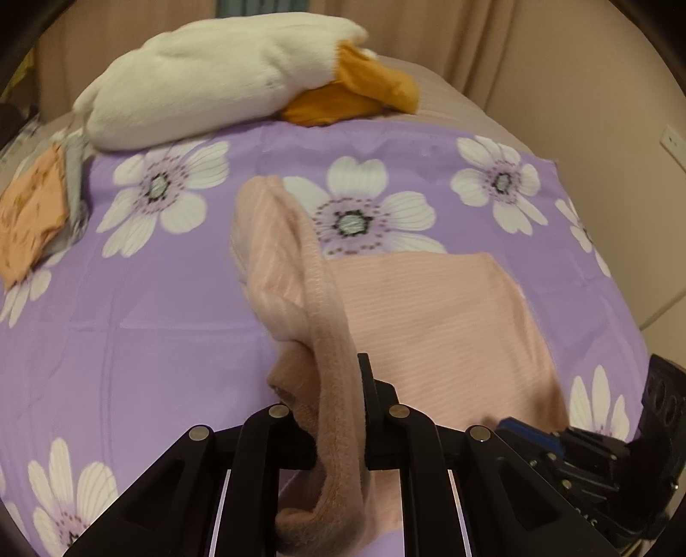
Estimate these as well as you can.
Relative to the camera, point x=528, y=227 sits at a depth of 36.5 cm.
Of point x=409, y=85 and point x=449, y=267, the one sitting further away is point x=409, y=85.
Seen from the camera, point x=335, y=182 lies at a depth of 35.2 cm.
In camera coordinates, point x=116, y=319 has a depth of 20.8 cm.
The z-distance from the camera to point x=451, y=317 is 24.1 cm.
